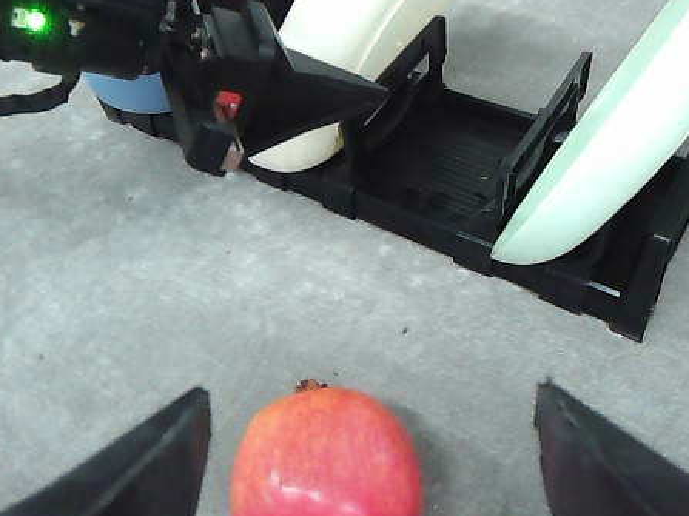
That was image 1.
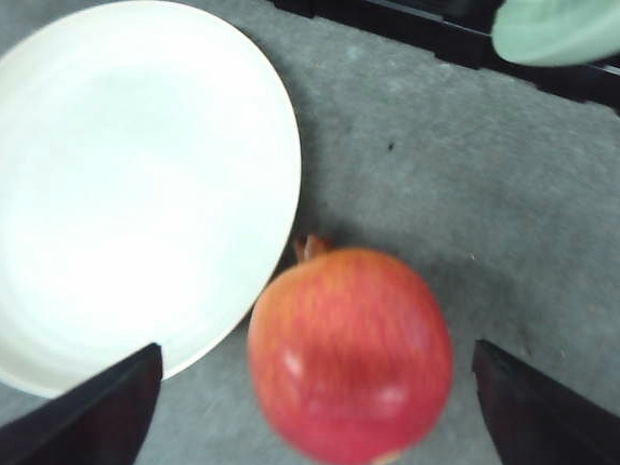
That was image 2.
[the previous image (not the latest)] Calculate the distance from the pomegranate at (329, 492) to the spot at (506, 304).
About 16.0 cm.

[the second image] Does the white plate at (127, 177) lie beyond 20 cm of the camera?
Yes.

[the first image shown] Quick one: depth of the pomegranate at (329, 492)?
About 25.4 cm.

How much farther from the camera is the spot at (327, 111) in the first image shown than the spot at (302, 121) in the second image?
4.5 cm.

